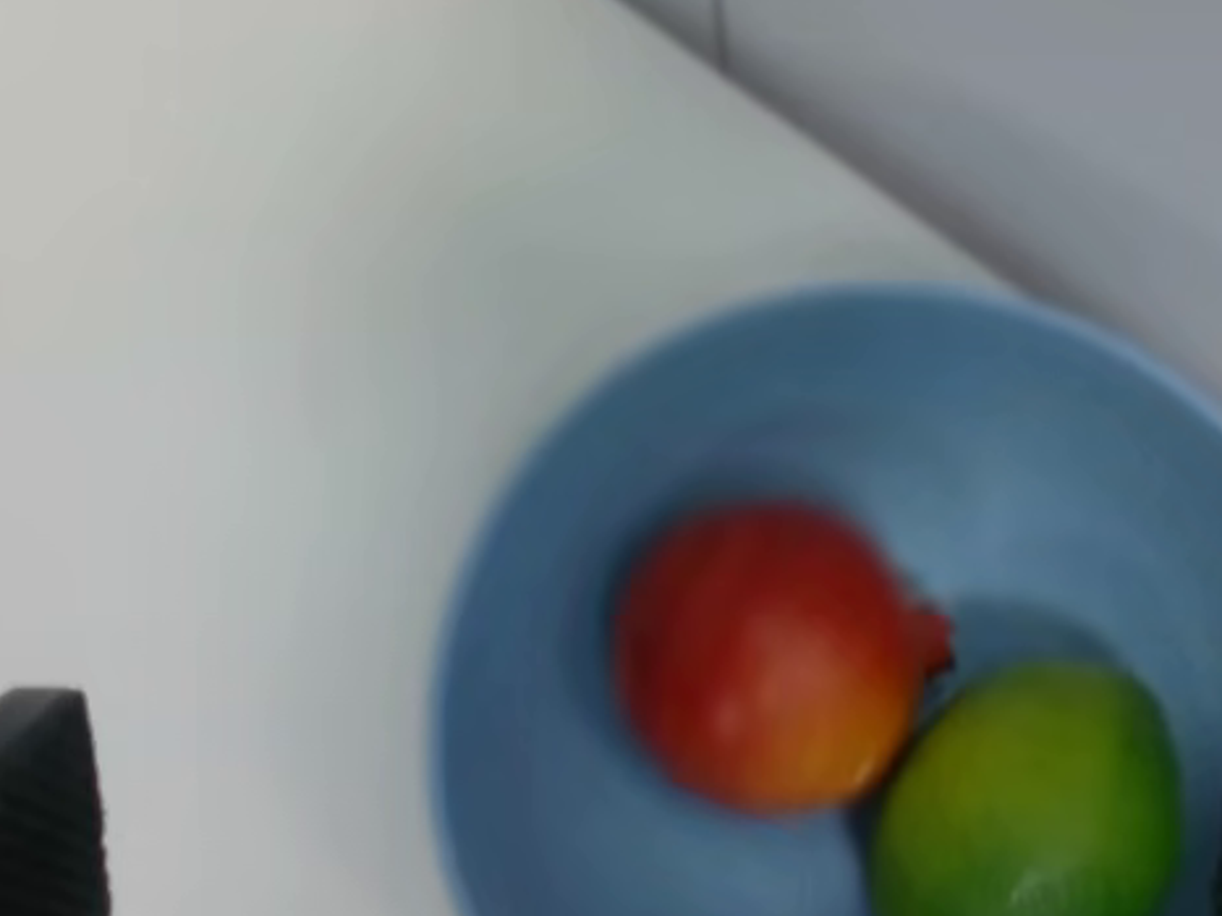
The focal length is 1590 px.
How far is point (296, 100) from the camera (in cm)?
53.7
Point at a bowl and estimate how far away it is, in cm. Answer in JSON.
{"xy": [579, 642], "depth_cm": 41.6}
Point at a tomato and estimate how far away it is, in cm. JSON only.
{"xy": [768, 655], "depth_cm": 37.4}
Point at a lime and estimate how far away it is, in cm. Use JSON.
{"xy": [1021, 830], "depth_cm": 35.6}
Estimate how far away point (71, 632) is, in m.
0.47
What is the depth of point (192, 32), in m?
0.56
